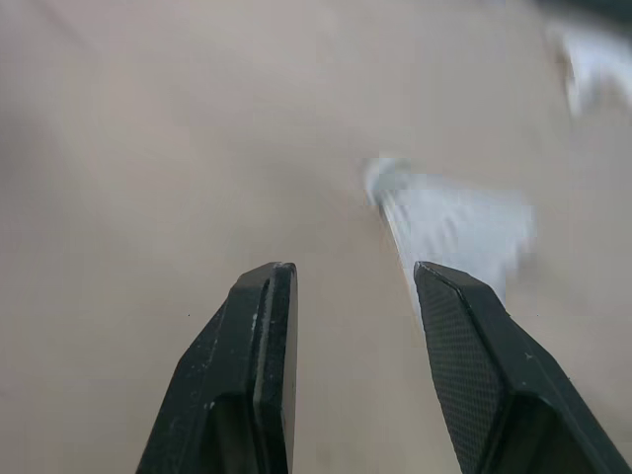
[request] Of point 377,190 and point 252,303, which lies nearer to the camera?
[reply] Point 252,303
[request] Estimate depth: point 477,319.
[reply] 68 mm
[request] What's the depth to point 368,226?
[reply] 194 mm
